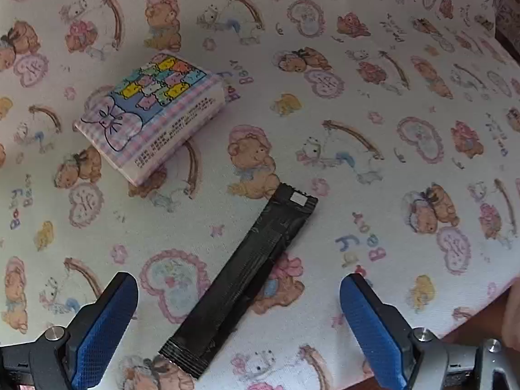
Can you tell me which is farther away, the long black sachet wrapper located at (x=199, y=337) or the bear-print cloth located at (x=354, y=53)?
bear-print cloth
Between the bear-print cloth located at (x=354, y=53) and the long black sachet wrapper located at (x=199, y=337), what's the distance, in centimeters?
21.5
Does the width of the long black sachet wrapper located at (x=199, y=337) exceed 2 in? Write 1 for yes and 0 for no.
0
